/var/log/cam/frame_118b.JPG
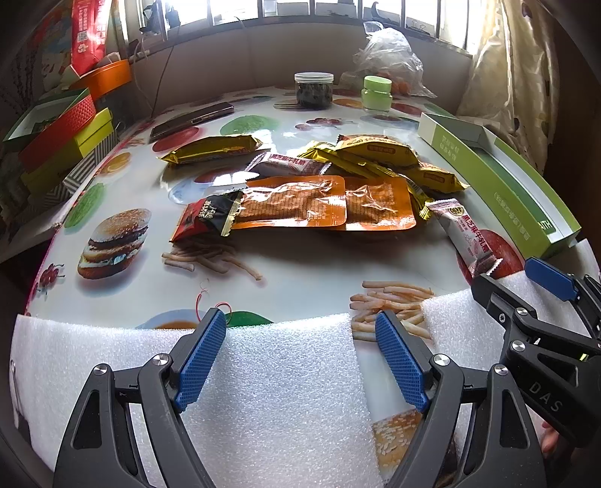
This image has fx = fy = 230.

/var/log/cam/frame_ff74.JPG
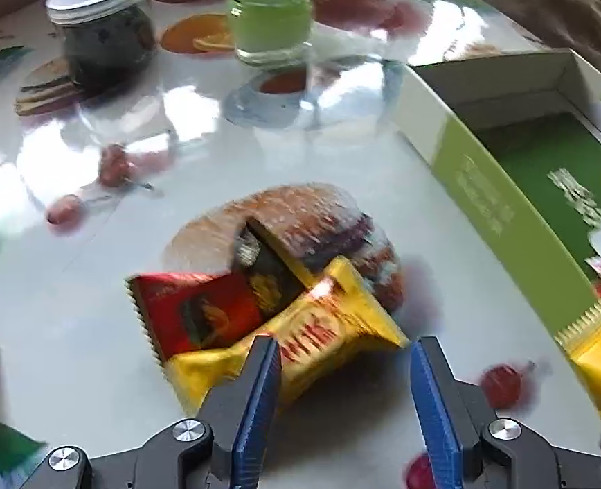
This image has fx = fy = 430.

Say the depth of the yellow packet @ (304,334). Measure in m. 0.133 m
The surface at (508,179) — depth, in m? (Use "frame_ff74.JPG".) 0.151 m
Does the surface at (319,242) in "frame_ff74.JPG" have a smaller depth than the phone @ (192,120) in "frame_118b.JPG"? Yes
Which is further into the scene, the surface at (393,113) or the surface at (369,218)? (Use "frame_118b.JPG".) The surface at (393,113)
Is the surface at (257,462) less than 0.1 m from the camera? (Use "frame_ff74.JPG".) Yes
